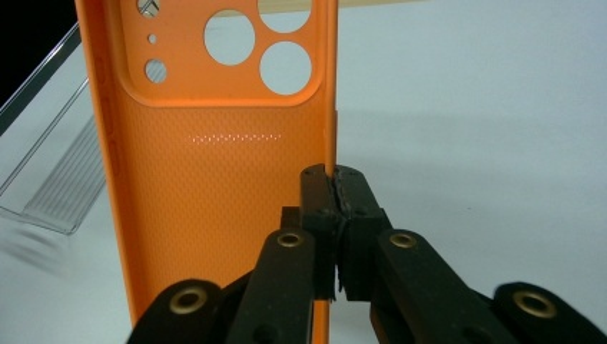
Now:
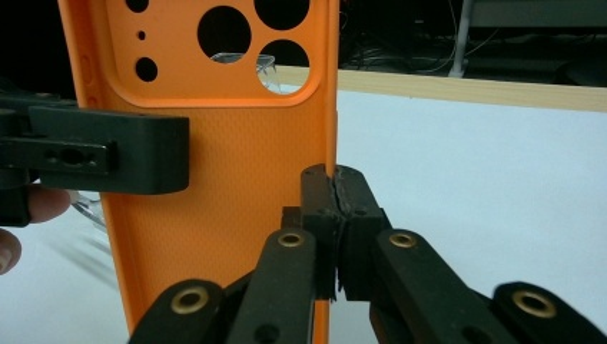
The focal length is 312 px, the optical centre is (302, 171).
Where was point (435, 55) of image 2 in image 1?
out of view
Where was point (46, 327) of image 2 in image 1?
out of view
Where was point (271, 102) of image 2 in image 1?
moved
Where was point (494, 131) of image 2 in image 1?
[395, 36]
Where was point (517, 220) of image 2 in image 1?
[401, 138]
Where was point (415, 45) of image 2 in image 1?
out of view
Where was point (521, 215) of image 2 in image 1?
[406, 132]
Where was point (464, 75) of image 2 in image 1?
out of view
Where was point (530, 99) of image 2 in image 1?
out of view
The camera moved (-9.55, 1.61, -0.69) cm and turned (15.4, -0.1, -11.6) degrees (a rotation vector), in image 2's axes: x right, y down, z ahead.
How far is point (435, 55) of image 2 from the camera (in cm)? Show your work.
Match in image 1: out of view, so can't triangulate
Depth by eye: about 175.7 cm
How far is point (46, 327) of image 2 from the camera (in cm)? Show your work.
Match in image 1: out of view, so can't triangulate
Depth by eye: about 24.9 cm
